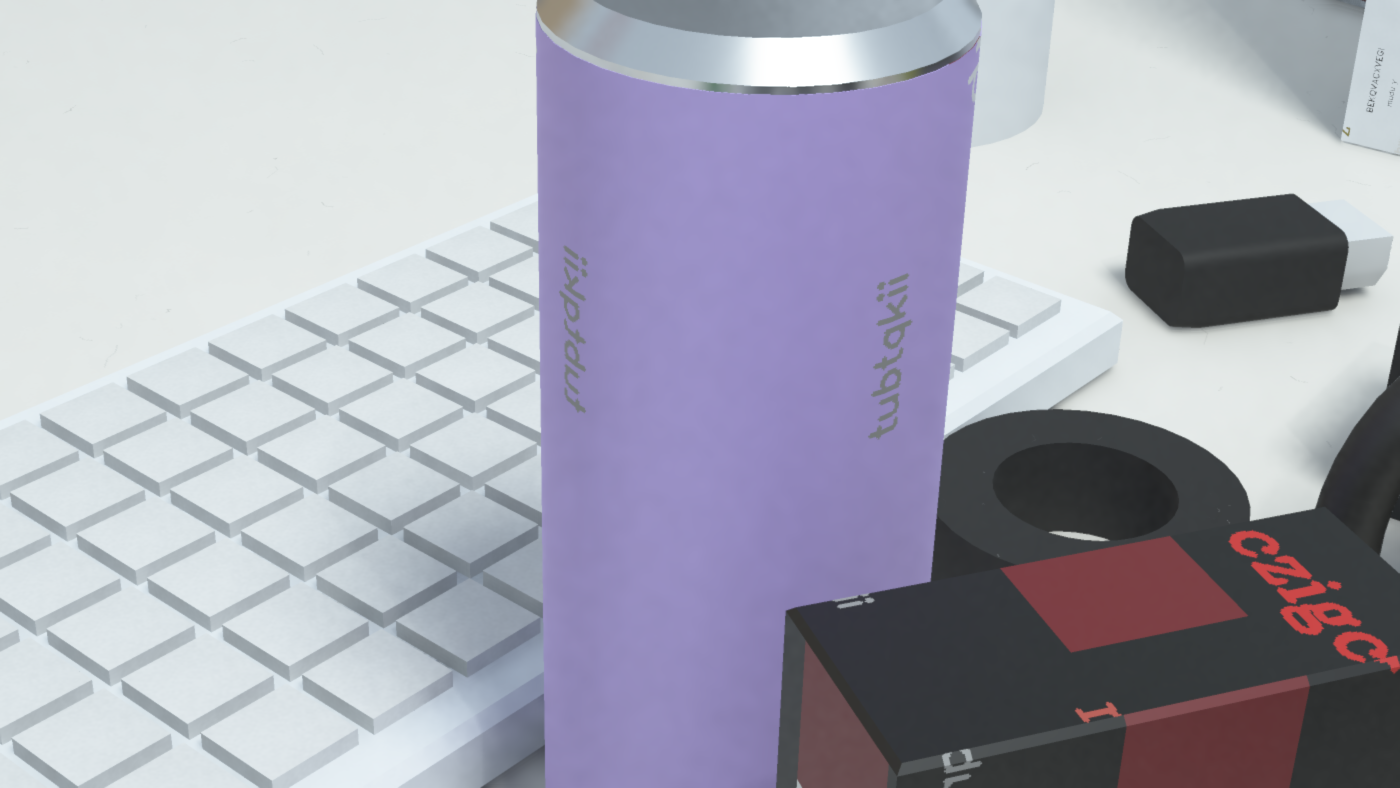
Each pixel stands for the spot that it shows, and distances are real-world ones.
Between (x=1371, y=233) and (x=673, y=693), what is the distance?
261 mm

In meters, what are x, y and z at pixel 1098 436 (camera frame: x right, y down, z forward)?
(0.072, 0.008, 0.392)

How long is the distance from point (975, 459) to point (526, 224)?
13.0 centimetres

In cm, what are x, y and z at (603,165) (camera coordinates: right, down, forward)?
(-1.1, -2.6, 24.8)

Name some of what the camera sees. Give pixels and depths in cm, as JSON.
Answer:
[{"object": "plug", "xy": [1252, 259], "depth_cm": 46.4}]

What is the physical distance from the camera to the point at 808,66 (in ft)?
0.777

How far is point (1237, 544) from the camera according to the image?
9.46 inches

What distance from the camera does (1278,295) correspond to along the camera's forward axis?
0.470m

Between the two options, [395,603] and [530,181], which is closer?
[395,603]

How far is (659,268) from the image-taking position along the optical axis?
249 mm

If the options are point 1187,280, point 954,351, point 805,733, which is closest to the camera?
point 805,733

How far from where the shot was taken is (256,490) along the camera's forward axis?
14.69 inches

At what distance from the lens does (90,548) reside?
35.9 centimetres

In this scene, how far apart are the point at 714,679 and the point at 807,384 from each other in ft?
0.144

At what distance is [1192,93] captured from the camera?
0.593 metres

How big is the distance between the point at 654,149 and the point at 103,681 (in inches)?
5.58

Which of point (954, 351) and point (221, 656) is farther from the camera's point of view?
point (954, 351)

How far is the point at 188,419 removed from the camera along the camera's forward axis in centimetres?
39.9
